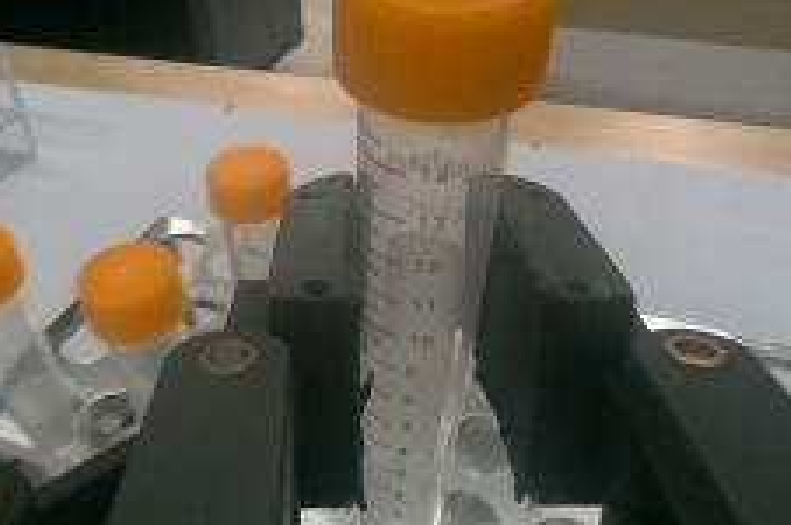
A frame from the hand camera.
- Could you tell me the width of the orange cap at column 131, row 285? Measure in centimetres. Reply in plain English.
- Something like 2.0 cm.
